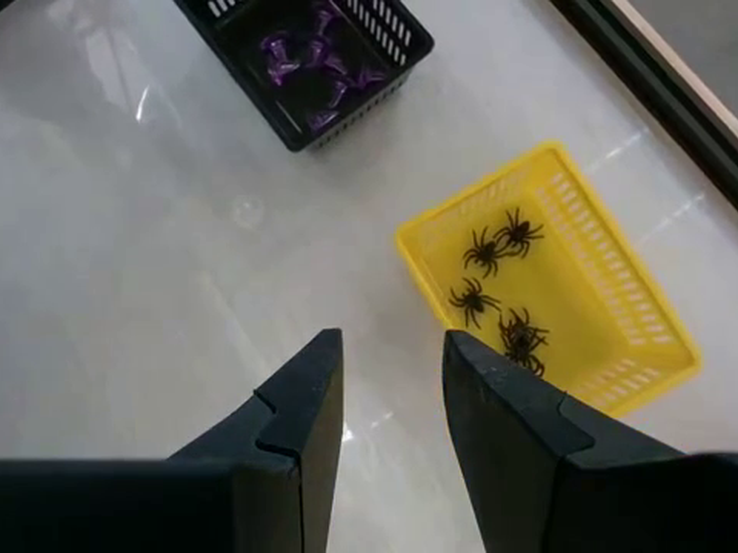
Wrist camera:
Does the ray from the fingers go within 2 inches of the black basket @ (382, 40)? no
Along the direction of approach, how far does the black basket @ (382, 40) lie ahead of the tips? The forward distance from the fingertips along the approach axis to the black basket @ (382, 40) is 11.5 inches.
Forward distance along the tool axis, fingertips to the yellow basket @ (617, 355)? Only counting the approach direction, the yellow basket @ (617, 355) is forward of the fingertip plane by 7.2 inches.
Where is the yellow basket @ (617, 355) left-right relative to the gripper fingers, and how far? Seen from the wrist camera, the yellow basket @ (617, 355) is offset from the fingertips by 6.2 inches right.
